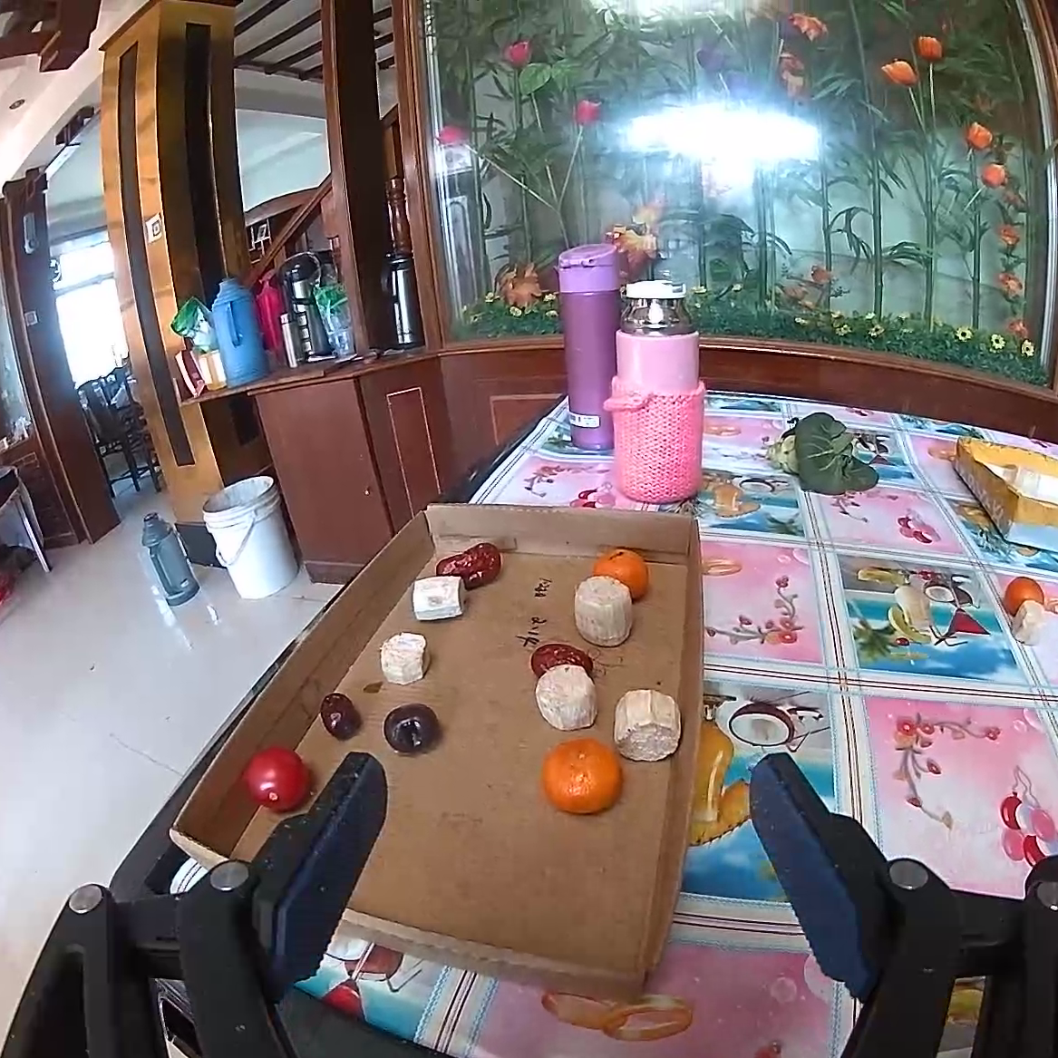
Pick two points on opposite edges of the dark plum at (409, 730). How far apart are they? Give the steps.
Actual size ≈ 2.7 cm
Edges: (385, 737), (439, 722)
Size in the image = √((439 − 385)² + (737 − 722)²) = 56 px
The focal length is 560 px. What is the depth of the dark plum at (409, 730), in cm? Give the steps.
Distance from the camera = focal length × actual size / size in the image = 560 × 2.7 / 56 = 27.0 cm
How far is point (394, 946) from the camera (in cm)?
17.2
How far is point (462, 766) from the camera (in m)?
0.26
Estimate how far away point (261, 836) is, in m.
0.22
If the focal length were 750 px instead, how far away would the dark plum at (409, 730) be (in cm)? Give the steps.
Distance from the camera = focal length × actual size / size in the image = 750 × 2.7 / 56 = 36.2 cm
